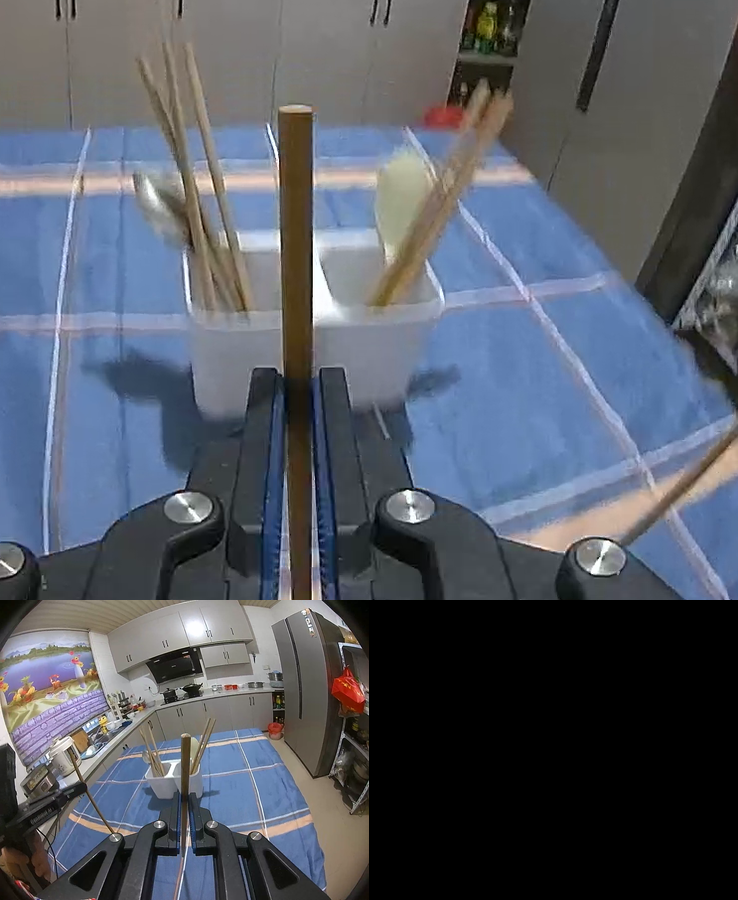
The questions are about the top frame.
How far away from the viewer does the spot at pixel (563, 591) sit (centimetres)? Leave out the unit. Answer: 7.2
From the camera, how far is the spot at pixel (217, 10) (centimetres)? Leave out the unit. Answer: 199.6
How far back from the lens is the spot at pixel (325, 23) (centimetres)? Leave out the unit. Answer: 217.4
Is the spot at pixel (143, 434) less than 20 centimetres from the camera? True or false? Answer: false
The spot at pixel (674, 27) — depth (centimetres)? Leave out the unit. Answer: 139.1
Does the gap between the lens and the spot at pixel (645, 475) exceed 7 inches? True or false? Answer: true
